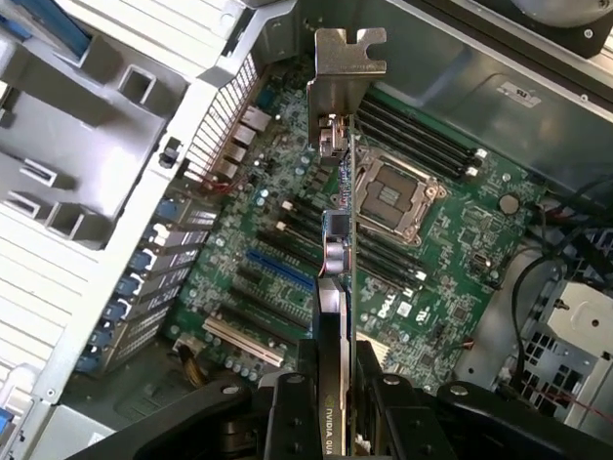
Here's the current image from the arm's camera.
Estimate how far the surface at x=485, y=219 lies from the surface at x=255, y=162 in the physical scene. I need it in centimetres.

24.0 centimetres.

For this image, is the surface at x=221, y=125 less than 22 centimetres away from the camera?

No.

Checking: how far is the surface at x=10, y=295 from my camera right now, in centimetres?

41.0 centimetres.

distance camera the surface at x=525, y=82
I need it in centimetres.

26.8 centimetres.

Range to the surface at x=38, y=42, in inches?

15.8 inches.

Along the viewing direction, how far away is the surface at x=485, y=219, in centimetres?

39.2 centimetres.

